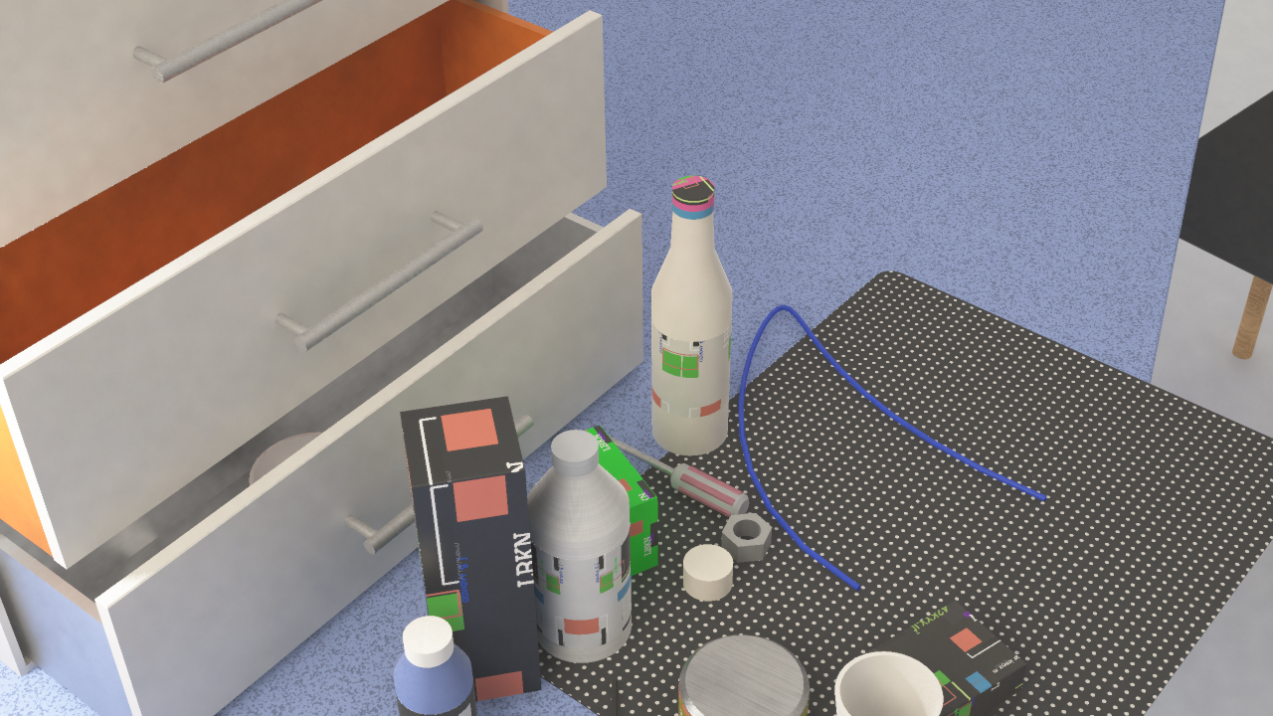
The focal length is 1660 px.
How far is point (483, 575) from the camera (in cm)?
103.3
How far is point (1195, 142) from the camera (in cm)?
162.9
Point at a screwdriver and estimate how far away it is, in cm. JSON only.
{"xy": [696, 483], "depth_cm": 123.8}
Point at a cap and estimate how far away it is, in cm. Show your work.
Pixel: (707, 572)
Opposite edges: (708, 544), (708, 600)
Size in pixels = 600 − 544 = 56 px
Physical size ≈ 4.0 cm
Depth = focal length × physical size / size in pixels = 1660 × 4.0 / 56 = 118.6 cm
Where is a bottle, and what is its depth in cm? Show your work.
Pixel: (433, 672)
Opposite edges: (393, 672), (471, 663)
Size in pixels = √((471 − 393)² + (672 − 663)²) = 79 px
Physical size ≈ 4.7 cm
Depth = focal length × physical size / size in pixels = 1660 × 4.7 / 79 = 98.8 cm
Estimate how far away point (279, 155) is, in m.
1.21
